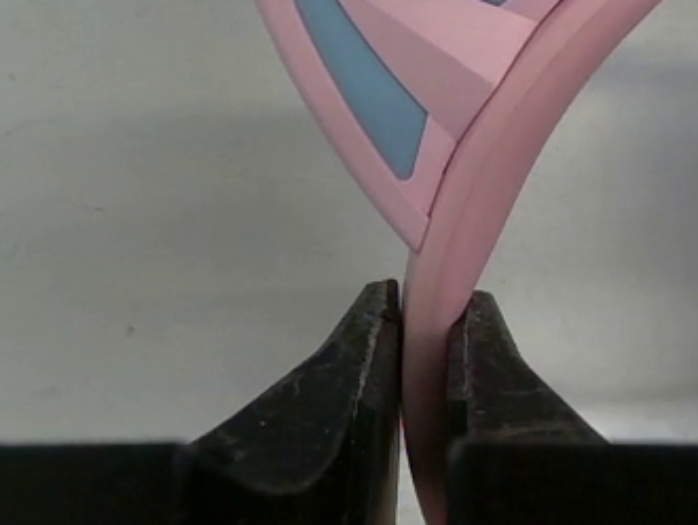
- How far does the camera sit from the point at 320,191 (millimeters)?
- Approximately 271mm.
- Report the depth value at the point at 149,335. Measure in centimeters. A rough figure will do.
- Approximately 28cm.
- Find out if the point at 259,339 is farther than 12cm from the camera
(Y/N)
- Y.
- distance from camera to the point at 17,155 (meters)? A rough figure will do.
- Approximately 0.27m.
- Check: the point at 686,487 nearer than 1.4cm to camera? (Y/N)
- N.
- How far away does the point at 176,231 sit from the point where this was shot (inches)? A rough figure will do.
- Approximately 11in.
